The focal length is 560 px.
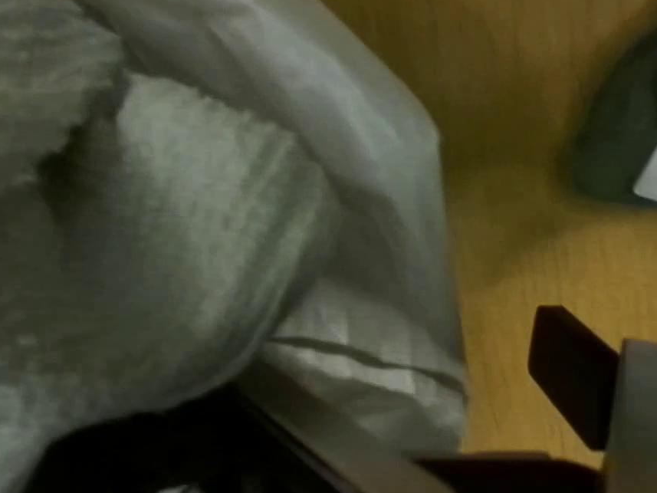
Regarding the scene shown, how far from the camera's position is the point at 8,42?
0.073 m

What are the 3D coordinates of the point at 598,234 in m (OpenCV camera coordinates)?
(0.084, -0.004, 0.182)

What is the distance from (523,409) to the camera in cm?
21.8

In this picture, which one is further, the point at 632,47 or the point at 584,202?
the point at 584,202

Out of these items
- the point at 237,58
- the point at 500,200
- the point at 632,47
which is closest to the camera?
the point at 237,58

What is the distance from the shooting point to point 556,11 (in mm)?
149

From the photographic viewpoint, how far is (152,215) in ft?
0.256

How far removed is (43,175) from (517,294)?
6.20 inches

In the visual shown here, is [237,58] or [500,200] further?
[500,200]

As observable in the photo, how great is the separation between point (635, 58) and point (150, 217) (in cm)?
12.9

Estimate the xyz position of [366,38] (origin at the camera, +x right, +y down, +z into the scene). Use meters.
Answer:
(0.010, -0.056, 0.152)

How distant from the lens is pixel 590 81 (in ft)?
0.519

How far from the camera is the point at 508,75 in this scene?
157 millimetres

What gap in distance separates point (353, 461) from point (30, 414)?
1.78 inches

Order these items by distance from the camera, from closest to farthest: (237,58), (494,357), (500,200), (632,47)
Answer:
(237,58), (632,47), (500,200), (494,357)

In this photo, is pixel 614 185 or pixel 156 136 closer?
pixel 156 136

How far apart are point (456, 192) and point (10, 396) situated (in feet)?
0.453

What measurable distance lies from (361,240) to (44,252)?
65mm

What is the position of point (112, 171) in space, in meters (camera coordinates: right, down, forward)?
(-0.031, -0.011, 0.079)

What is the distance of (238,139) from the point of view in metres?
0.080

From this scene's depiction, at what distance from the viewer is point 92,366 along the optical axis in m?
0.069

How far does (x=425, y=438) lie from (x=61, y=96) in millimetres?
99

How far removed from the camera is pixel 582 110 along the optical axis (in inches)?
6.37
